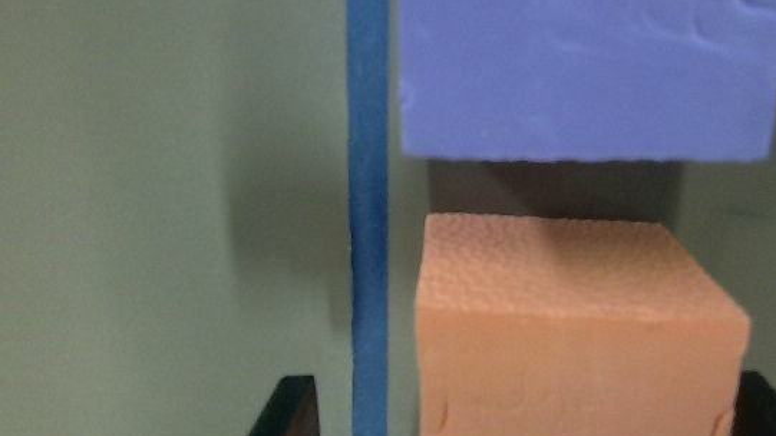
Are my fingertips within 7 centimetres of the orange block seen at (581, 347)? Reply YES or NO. YES.
